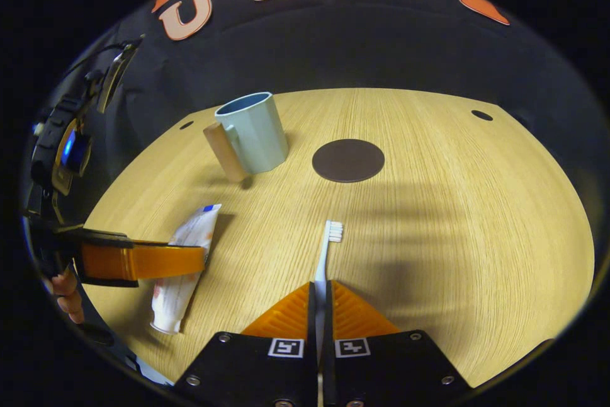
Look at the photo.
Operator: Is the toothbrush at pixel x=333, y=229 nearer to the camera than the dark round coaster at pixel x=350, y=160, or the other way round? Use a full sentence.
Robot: Weighing the dark round coaster at pixel x=350, y=160 against the toothbrush at pixel x=333, y=229 for camera distance, the nearer is the toothbrush.
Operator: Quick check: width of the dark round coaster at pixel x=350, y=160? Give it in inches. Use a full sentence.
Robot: The span of the dark round coaster at pixel x=350, y=160 from edge to edge is 3 inches.
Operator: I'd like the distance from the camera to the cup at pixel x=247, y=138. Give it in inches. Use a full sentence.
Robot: From where the picture was taken, the cup at pixel x=247, y=138 is about 8 inches away.
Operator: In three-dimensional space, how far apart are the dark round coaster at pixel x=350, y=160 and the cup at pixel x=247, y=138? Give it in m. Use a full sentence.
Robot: The vector from the dark round coaster at pixel x=350, y=160 to the cup at pixel x=247, y=138 has a length of 0.12 metres.
